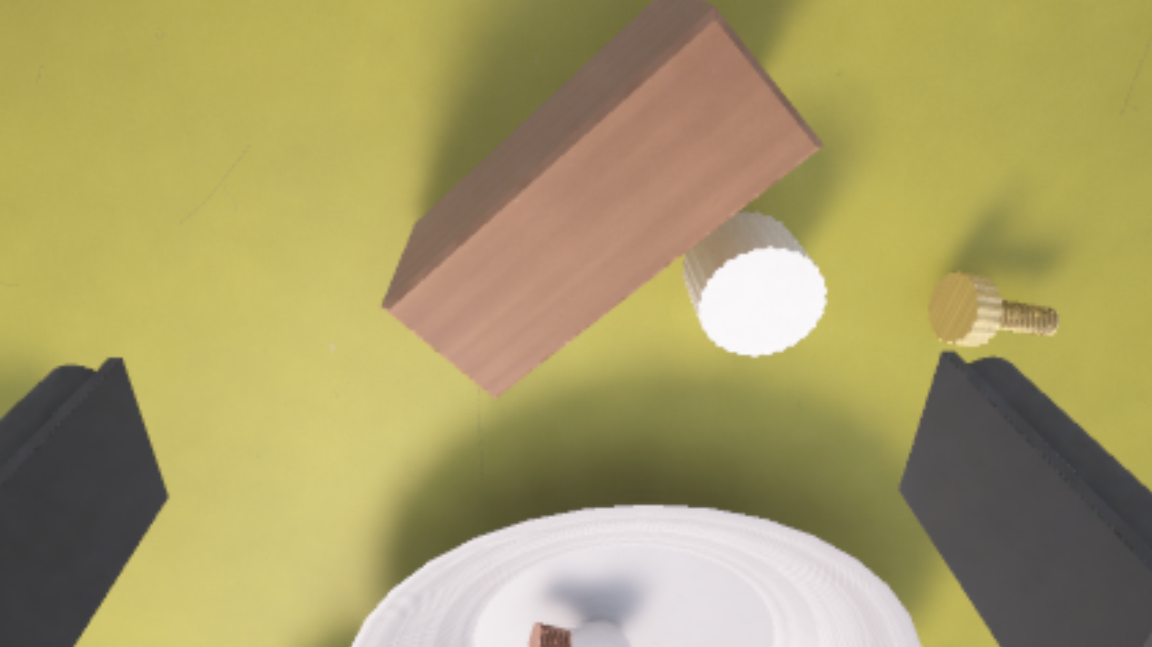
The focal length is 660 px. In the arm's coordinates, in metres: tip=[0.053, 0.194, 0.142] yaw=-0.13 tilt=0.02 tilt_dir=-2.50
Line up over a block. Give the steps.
Block: pixel (596, 192)
Spot straight below the gripper: (536, 246)
Offset right in the picture ≈ 0.011 m
Offset up in the picture ≈ 0.011 m
Picture right, in the arm's axes = (cos(yaw), sin(yaw)) = (cos(-0.13), sin(-0.13)) = (0.992, -0.130)
Picture up, in the arm's axes = (-sin(yaw), cos(yaw)) = (0.130, 0.992)
Move = offset right * picture right + offset up * picture up = 0.011 * (0.992, -0.130) + 0.011 * (0.130, 0.992) = (0.012, 0.009) m
New position = tip + move = (0.053, 0.194) + (0.012, 0.009) = (0.065, 0.203) m
Length of the move = sqrt(0.012^2 + 0.009^2) = 0.015 m
Already lined up (within 0.02 m)? 0.015 < 0.02, so yes
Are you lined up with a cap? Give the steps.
Cap: pixel (754, 285)
Spot straight below the gripper: (536, 246)
Offset right in the picture ≈ 0.051 m
Offset up in the picture ≈ -0.022 m
Picture right, in the arm's axes = (cos(yaw), sin(yaw)) = (cos(-0.13), sin(-0.13)) = (0.992, -0.130)
Picture up, in the arm's axes = (-sin(yaw), cos(yaw)) = (0.130, 0.992)
Move = offset right * picture right + offset up * picture up = 0.051 * (0.992, -0.130) + (-0.022) * (0.130, 0.992) = (0.048, -0.028) m
New position = tip + move = (0.053, 0.194) + (0.048, -0.028) = (0.101, 0.166) m
Length of the move = sqrt(0.048^2 + (-0.028)^2) = 0.056 m
Lined up (within 0.02 m)? 0.056 >= 0.02, so no
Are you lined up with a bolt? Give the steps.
Bolt: pixel (978, 312)
Spot straight below the gripper: (536, 246)
Offset right in the picture ≈ 0.110 m
Offset up in the picture ≈ -0.031 m
Picture right, in the arm's axes = (cos(yaw), sin(yaw)) = (cos(-0.13), sin(-0.13)) = (0.992, -0.130)
Picture up, in the arm's axes = (-sin(yaw), cos(yaw)) = (0.130, 0.992)
Move = offset right * picture right + offset up * picture up = 0.110 * (0.992, -0.130) + (-0.031) * (0.130, 0.992) = (0.105, -0.045) m
New position = tip + move = (0.053, 0.194) + (0.105, -0.045) = (0.158, 0.149) m
Length of the move = sqrt(0.105^2 + (-0.045)^2) = 0.114 m
Lined up (within 0.02 m)? 0.114 >= 0.02, so no
